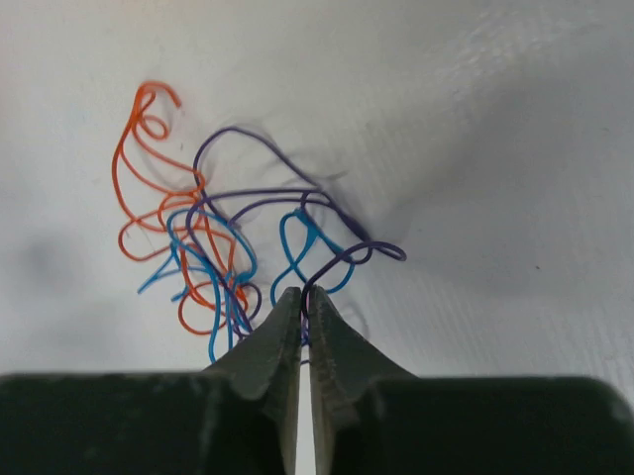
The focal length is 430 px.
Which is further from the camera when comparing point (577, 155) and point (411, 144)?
point (411, 144)

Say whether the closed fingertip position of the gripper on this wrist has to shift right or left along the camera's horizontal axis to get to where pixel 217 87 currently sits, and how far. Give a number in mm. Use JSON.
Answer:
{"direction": "left", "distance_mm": 38}

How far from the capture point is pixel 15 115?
281mm

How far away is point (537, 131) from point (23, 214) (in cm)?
36.4

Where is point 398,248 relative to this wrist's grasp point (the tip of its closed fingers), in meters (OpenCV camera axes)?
(0.036, -0.015, 0.016)

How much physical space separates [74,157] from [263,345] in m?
0.233

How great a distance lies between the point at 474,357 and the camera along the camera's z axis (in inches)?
6.58

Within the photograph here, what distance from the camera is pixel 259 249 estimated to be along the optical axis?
207 millimetres

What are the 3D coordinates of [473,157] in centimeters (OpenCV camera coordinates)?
(5.0, -2.6, 13.8)

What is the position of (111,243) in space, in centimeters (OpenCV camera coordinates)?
(-13.6, 0.4, 27.9)

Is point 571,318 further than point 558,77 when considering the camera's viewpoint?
Yes

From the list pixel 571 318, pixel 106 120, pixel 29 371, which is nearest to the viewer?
pixel 571 318

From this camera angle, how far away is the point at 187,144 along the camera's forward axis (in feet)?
0.673

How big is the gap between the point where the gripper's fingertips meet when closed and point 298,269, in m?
0.049

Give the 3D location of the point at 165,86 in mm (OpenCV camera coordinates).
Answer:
(-70, -70, 197)

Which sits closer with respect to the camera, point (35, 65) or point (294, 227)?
point (294, 227)

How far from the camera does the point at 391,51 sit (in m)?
0.138

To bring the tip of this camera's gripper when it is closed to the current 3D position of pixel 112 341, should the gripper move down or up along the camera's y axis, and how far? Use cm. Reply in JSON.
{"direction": "down", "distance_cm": 6.5}

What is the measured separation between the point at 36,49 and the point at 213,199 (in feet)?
0.472

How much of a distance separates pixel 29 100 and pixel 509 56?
0.278 m

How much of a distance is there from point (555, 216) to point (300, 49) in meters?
0.103

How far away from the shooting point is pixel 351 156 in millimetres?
161

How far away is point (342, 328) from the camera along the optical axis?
0.101m

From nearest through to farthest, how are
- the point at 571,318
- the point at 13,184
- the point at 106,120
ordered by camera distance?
the point at 571,318 → the point at 106,120 → the point at 13,184

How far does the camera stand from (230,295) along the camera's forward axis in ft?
0.750

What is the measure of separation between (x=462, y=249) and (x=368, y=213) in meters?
0.038

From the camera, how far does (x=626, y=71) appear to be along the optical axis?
11.0 cm
